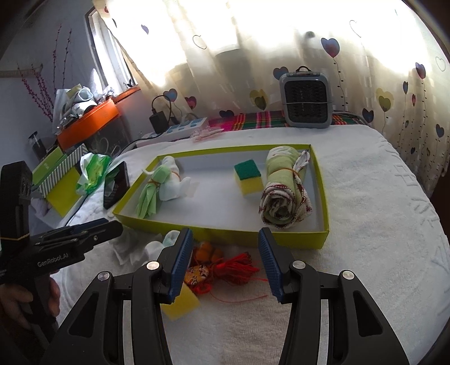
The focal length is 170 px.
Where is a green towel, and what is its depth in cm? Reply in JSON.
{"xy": [146, 208], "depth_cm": 23.2}
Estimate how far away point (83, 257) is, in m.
0.10
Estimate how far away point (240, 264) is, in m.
0.14
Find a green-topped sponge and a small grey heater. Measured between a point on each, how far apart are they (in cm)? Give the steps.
Green-topped sponge: pixel (247, 175), depth ≈ 21.3 cm
Small grey heater: pixel (305, 90), depth ≈ 29.7 cm
Gap in the image plane ≈ 24.3 cm
Depth gap = 29.7 − 21.3 = 8.4 cm
Total distance = √(gap in the image plane² + depth gap²) = √(24.3² + 8.4²) = 25.7 cm
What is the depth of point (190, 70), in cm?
41.4
